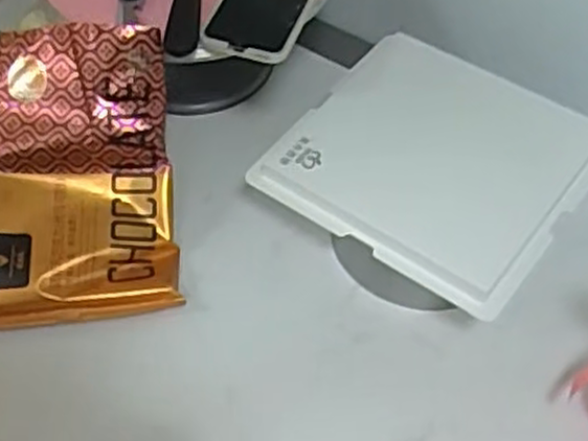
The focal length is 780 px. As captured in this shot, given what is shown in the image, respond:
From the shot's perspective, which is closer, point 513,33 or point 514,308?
point 514,308

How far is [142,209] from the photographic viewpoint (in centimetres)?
70.5

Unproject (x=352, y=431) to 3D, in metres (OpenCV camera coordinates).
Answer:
(0.046, 0.168, 0.624)

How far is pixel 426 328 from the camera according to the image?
68.2 cm

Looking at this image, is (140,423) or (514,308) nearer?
(140,423)

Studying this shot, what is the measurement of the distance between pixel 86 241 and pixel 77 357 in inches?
4.09

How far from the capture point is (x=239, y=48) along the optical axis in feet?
2.195

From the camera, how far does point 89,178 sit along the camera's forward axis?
0.693 meters

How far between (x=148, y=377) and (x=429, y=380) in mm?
233

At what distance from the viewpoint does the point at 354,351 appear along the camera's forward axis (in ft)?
2.184

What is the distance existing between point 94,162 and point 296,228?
199 millimetres

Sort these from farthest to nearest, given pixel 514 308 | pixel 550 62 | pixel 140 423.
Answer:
pixel 550 62
pixel 514 308
pixel 140 423

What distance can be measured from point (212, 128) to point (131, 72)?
17.5 cm

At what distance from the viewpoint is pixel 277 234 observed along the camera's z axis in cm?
74.4

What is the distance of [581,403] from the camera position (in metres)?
0.625

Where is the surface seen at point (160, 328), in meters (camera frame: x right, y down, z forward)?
(-0.117, 0.095, 0.672)

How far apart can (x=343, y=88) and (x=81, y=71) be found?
25.1 cm

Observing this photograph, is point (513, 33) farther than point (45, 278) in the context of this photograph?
Yes

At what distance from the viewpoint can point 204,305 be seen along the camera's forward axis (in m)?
0.688

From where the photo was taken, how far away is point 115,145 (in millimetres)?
686

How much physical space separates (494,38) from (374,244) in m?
0.328

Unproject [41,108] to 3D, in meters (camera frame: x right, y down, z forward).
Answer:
(-0.227, -0.101, 0.687)

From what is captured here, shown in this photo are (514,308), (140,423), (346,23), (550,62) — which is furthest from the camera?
(346,23)
